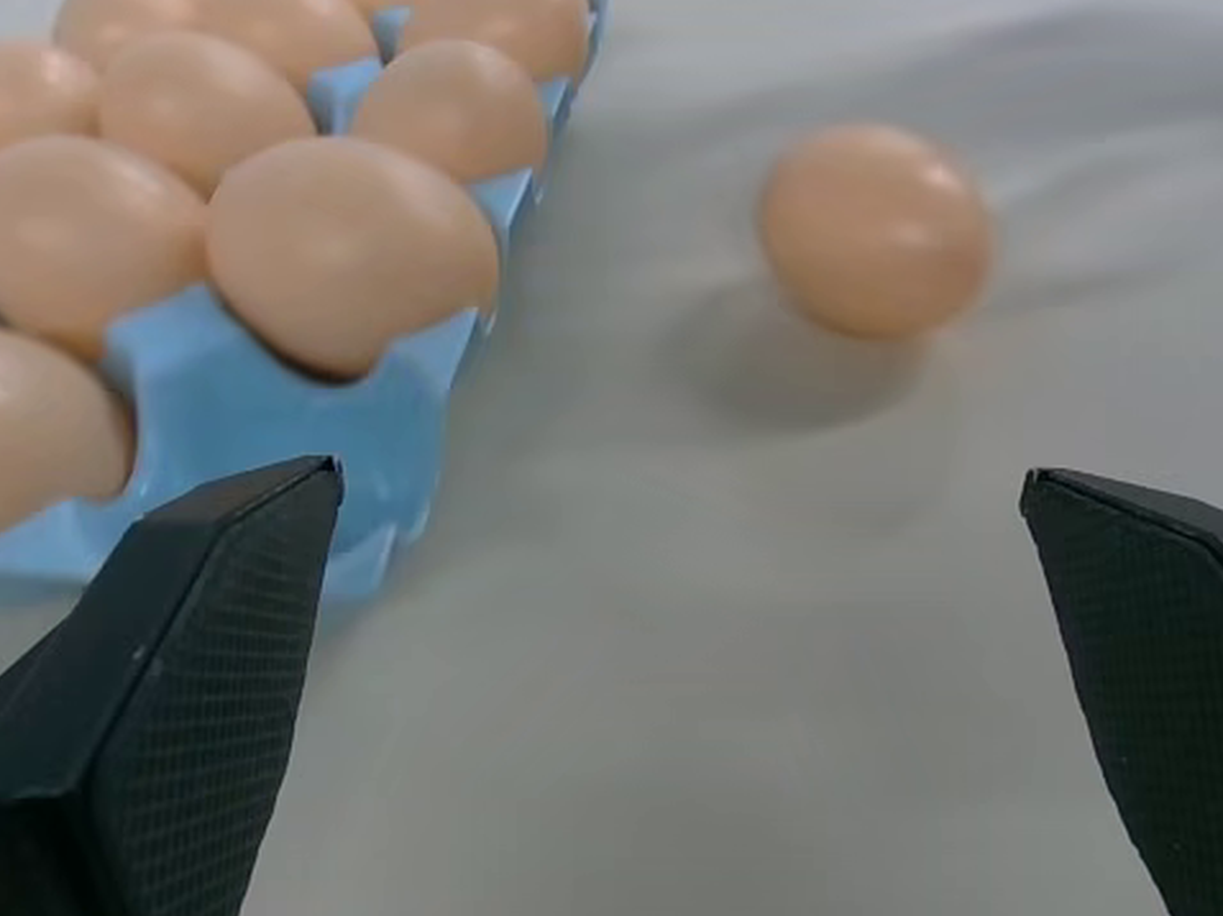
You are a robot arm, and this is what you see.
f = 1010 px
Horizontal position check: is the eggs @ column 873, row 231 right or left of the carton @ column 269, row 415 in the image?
right
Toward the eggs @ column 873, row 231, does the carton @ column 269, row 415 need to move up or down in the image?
up
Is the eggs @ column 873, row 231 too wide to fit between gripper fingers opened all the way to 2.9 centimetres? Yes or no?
yes
